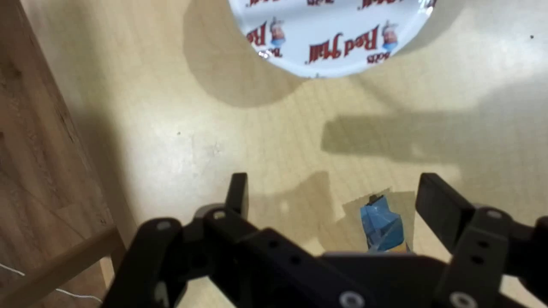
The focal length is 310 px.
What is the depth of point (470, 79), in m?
0.217
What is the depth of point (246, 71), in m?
0.235
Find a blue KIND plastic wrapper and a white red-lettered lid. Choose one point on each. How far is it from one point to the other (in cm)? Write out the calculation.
Blue KIND plastic wrapper: at (381, 221), depth ≈ 20.9 cm
White red-lettered lid: at (322, 37), depth ≈ 14.6 cm
Offset across the image ≈ 11.1 cm
Depth offset = 20.9 − 14.6 = 6.3 cm
Straight-line distance = √(offset across the image² + depth offset²) = √(11.1² + 6.3²) = 12.8 cm
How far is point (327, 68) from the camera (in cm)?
14.8
